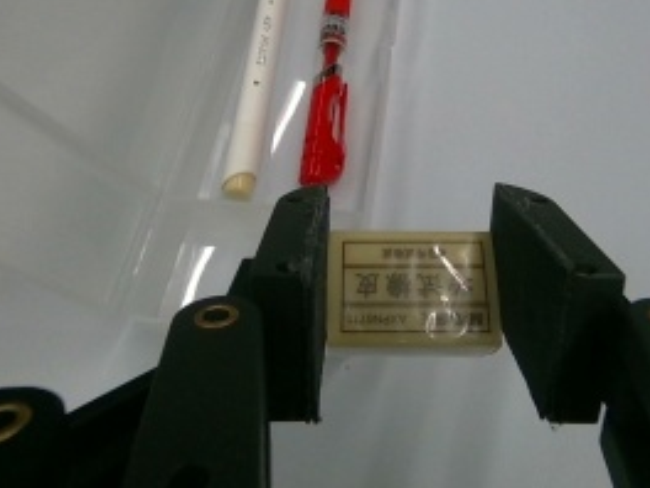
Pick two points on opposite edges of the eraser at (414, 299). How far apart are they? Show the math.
True size ≈ 2.2 cm
Edges: (414, 232), (414, 348)
Size in the image = 348 - 232 = 116 px
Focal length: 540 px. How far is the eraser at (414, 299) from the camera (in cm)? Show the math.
Depth = focal length * true size / size in the image = 540 * 2.2 / 116 = 10.2 cm
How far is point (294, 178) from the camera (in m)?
0.207
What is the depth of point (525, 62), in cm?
22.9
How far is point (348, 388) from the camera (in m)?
0.167
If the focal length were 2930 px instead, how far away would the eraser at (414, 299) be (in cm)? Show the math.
Depth = focal length * true size / size in the image = 2930 * 2.2 / 116 = 55.6 cm
